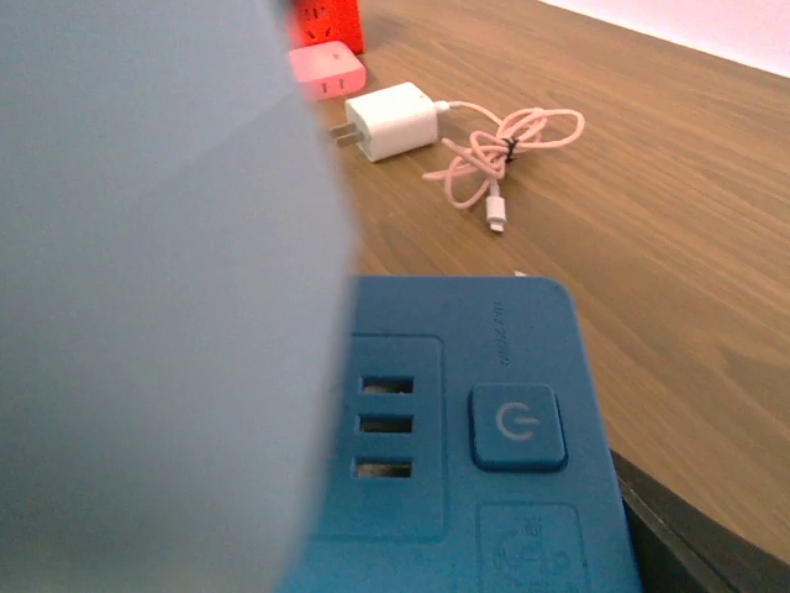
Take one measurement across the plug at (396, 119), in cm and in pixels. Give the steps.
Actual size: about 7.4 cm
Edges: (336, 138), (448, 104)
Size in pixels = sqrt((448 - 336)^2 + (138 - 104)^2) = 117 px
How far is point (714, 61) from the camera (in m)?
0.339
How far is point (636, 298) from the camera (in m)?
0.200
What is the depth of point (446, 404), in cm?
7.1
